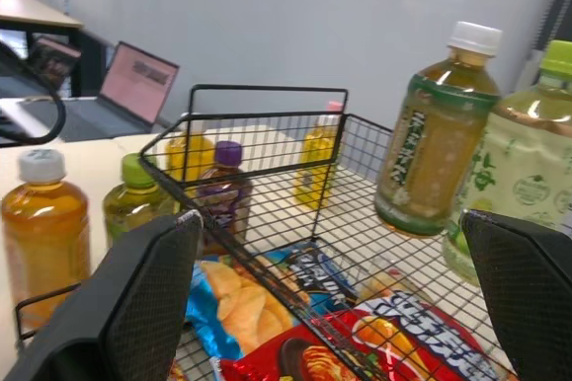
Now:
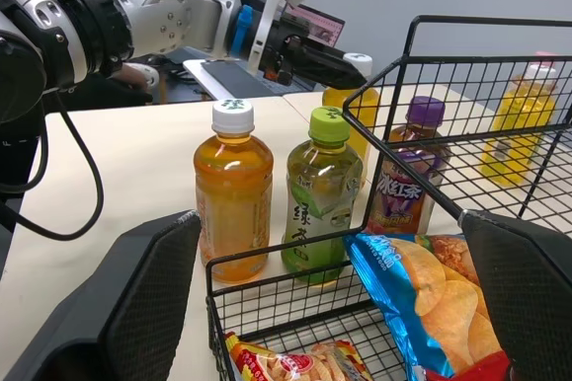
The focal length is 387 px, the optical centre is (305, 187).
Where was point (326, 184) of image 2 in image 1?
[140, 220]
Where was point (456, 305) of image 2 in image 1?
[249, 306]
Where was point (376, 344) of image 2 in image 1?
[197, 357]
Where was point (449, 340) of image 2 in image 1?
[243, 334]
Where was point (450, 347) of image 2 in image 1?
[244, 340]
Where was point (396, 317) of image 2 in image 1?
[205, 326]
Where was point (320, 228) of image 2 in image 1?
hidden
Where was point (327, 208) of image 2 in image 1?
hidden
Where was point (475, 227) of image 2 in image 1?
on the gripper
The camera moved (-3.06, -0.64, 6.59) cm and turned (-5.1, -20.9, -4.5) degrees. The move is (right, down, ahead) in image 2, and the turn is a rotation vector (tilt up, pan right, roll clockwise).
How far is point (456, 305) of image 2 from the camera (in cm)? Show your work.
In image 1: (249, 306)
Lens distortion: small
Without the rotation = (249, 306) rotated by (5.1, 20.9, 4.5) degrees = (384, 271)
Disparity in x = 384 - 456 = -72 px
Pixels from centre = 384 - 305 = 79 px
Depth = (focal length · move right - pixels from centre · move ahead) / disparity = (387 · (-3.06) - 79 · 6.59) / (-72) = (-1184.22 - 520.61) / (-72) = -1704.83 / (-72) = 23.7 cm
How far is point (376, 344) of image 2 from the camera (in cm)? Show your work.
In image 1: (197, 357)
Lens distortion: small
Without the rotation = (197, 357) rotated by (5.1, 20.9, 4.5) degrees = (331, 309)
Disparity in x = 331 - 376 = -45 px
Pixels from centre = 331 - 305 = 26 px
Depth = (focal length · move right - pixels from centre · move ahead) / disparity = (387 · (-3.06) - 26 · 6.59) / (-45) = (-1184.22 - 171.34) / (-45) = -1355.56 / (-45) = 30.1 cm
